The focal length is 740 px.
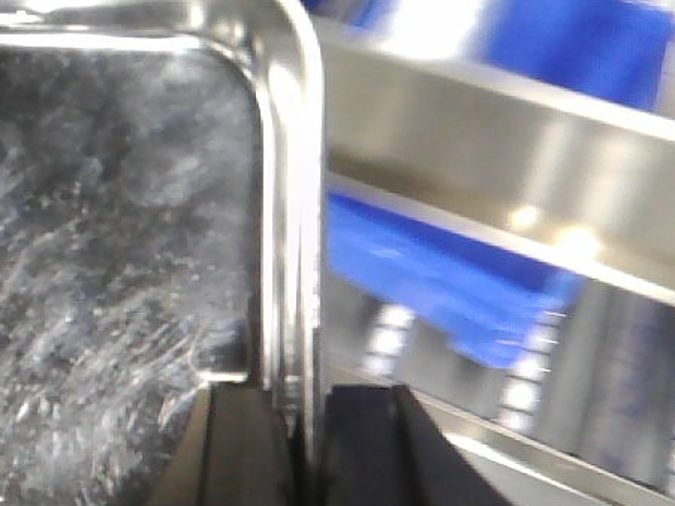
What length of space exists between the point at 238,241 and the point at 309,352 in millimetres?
27

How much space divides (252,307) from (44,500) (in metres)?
0.050

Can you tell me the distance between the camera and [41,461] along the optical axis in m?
0.129

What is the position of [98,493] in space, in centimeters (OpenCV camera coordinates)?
(-4.3, 4.3, 13.1)

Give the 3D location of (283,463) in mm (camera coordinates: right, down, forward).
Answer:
(-7, 27, 95)

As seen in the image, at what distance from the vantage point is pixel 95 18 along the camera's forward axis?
14.3 cm

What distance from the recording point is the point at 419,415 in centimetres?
10.6

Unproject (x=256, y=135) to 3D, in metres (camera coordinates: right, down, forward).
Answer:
(-0.016, -0.023, 0.142)

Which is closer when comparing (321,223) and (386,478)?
(386,478)

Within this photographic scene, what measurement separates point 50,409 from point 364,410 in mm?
59

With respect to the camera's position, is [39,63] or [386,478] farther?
[39,63]

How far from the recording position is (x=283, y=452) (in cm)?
9.8

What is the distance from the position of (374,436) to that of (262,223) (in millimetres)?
51

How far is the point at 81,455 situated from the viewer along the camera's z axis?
13.0cm

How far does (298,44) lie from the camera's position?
0.454 feet

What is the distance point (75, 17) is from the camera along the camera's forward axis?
143mm

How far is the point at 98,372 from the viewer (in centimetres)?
13.1

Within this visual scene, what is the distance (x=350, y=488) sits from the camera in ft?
0.302

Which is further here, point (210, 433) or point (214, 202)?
point (214, 202)

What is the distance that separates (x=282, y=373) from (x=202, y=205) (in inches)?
1.38
